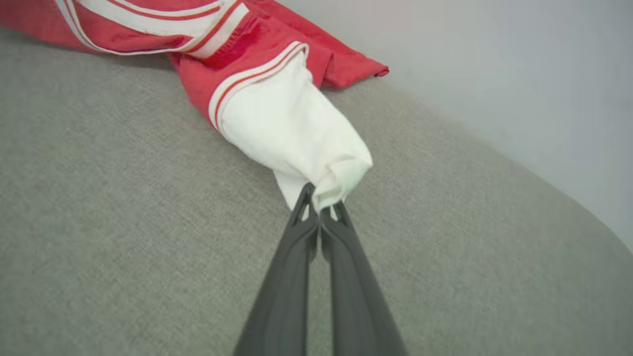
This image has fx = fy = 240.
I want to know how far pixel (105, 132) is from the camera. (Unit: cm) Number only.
17.1
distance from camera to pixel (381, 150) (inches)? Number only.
8.9
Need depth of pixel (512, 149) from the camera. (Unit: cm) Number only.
41.0
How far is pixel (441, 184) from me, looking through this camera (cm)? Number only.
22.5
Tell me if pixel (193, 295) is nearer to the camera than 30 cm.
yes
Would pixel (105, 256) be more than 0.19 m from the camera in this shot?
no
